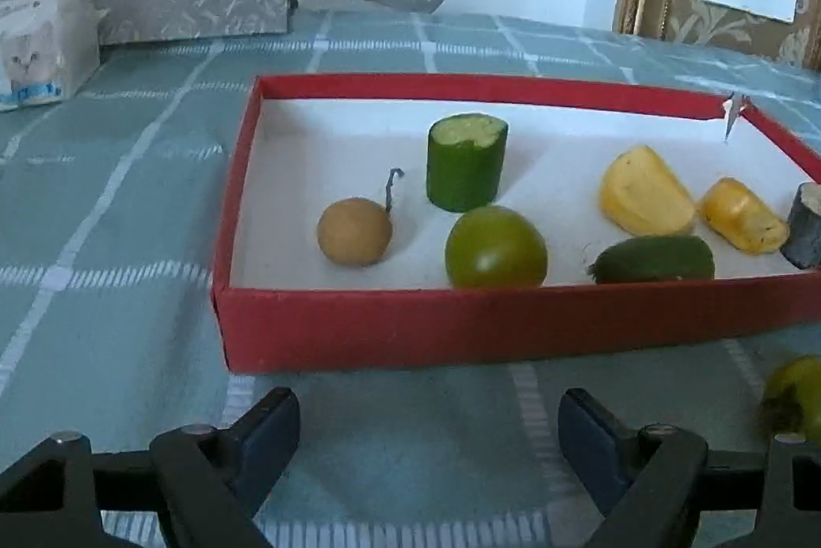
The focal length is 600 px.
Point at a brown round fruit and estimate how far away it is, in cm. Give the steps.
Pixel: (355, 231)
Edge pixels: (315, 232), (391, 232)
Apparent size = 391 − 315 = 76 px
Real size ≈ 2.8 cm
Distance = focal length × real size ÷ apparent size = 600 × 2.8 ÷ 76 = 22.1 cm
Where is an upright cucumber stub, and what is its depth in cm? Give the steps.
Pixel: (466, 162)
Edge pixels: (426, 157), (501, 168)
Apparent size = √((501 − 426)² + (168 − 157)²) = 76 px
Real size ≈ 3.3 cm
Distance = focal length × real size ÷ apparent size = 600 × 3.3 ÷ 76 = 26.1 cm
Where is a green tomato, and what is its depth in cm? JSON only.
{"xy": [813, 400], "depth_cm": 15.1}
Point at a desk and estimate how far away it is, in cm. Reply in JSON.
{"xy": [40, 365], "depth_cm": 16.9}
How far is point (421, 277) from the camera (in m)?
0.225
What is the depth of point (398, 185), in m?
0.279
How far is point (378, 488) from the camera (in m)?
0.150
